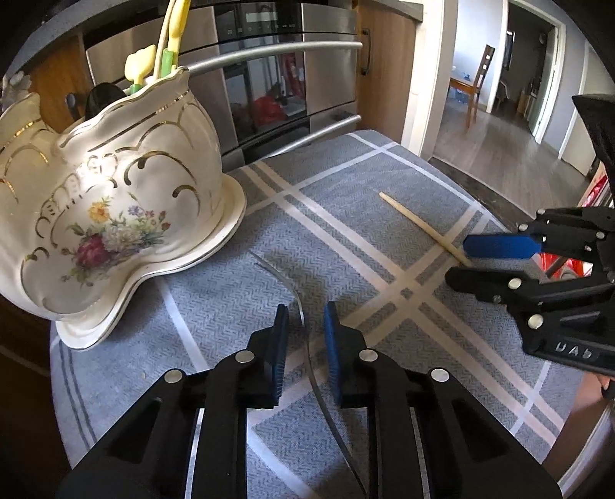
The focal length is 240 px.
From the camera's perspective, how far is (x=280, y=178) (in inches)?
8.05

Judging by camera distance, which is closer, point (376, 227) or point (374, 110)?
point (376, 227)

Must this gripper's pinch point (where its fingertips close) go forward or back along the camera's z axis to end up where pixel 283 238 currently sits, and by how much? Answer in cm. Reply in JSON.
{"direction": "forward", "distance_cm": 3.3}

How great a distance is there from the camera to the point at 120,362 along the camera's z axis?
0.108 m

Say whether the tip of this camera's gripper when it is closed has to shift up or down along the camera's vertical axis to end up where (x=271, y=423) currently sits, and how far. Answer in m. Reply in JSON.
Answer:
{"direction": "down", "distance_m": 0.050}

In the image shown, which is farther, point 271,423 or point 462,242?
point 462,242

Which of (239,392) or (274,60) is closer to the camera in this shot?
(239,392)

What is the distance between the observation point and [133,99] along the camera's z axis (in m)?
0.058

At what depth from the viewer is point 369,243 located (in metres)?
0.159

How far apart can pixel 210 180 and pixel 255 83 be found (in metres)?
0.361

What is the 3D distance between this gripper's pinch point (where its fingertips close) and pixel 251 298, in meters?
0.035

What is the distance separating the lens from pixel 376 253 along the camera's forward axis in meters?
0.154

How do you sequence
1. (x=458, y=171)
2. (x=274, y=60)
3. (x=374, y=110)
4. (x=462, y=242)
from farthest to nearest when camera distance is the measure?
1. (x=458, y=171)
2. (x=374, y=110)
3. (x=274, y=60)
4. (x=462, y=242)

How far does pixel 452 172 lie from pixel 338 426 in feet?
4.530

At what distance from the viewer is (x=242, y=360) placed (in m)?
0.075

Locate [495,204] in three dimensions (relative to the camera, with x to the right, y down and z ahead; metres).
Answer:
(0.992, -0.262, 0.944)

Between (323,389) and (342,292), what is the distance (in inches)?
2.28

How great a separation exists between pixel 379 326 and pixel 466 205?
14.7 centimetres

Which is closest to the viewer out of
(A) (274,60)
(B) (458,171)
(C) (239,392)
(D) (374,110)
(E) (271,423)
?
(C) (239,392)

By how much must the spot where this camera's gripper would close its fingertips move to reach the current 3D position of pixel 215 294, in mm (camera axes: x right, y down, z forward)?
(-58, -9, 9)

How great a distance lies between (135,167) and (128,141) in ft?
0.040

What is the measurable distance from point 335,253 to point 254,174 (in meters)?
0.113

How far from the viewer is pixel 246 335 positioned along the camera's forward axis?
0.124 meters

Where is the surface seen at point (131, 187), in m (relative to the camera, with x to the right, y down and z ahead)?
(-0.076, -0.028, 0.078)

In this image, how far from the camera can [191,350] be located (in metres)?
0.117

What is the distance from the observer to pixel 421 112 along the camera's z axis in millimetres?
809

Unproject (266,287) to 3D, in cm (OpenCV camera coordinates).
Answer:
(-2.5, 2.0, 14.2)
